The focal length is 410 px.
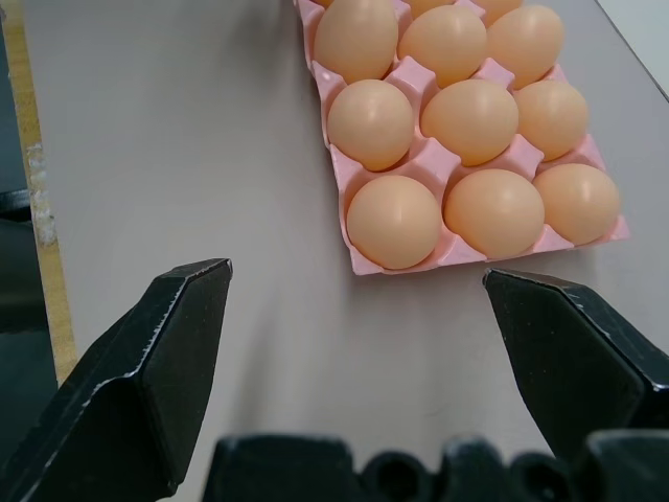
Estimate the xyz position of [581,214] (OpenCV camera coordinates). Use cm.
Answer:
(11.2, -1.6, 18.0)

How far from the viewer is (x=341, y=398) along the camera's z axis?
16.6 centimetres

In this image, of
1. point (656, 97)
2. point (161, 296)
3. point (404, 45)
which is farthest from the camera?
point (656, 97)

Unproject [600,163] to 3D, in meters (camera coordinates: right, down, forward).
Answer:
(0.133, -0.042, 0.199)

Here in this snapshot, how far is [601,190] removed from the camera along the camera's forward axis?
0.180 meters

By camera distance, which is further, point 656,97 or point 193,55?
point 656,97

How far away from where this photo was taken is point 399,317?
18.4 centimetres

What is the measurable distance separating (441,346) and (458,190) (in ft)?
0.226

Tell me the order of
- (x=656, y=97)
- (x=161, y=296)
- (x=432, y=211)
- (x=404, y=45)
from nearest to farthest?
(x=161, y=296) < (x=432, y=211) < (x=404, y=45) < (x=656, y=97)

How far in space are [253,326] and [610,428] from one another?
0.132 metres

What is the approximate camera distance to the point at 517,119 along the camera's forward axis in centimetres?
19.1

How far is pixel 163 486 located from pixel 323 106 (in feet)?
0.538

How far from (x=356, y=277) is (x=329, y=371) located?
1.73 inches

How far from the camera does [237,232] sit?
0.617 feet

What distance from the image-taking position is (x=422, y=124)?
196 mm

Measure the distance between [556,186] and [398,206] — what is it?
7.9cm

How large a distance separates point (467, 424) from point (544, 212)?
95 mm

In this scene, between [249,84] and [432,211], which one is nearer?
[432,211]

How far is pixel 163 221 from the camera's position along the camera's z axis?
186 mm

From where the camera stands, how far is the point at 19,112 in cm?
19.6

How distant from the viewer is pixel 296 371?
167mm

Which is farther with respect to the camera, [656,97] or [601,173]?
[656,97]

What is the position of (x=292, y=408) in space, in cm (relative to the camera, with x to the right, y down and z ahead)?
(-1.4, 6.2, 16.2)
